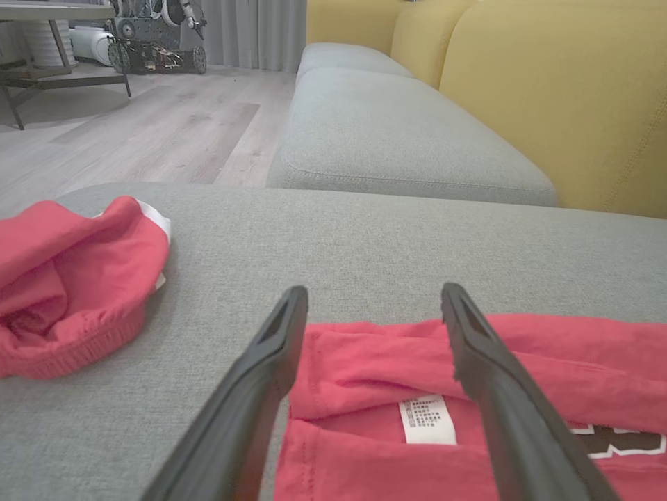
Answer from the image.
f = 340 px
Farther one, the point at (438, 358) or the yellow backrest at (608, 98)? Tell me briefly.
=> Probably the yellow backrest at (608, 98).
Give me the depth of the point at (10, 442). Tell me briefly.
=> The camera is 0.170 metres from the point at (10, 442).
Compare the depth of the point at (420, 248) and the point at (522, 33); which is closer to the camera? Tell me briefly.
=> The point at (420, 248) is nearer.
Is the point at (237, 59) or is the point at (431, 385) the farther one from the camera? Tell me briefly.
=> The point at (237, 59) is farther.
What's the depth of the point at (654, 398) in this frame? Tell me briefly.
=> Somewhere near 0.167 metres.
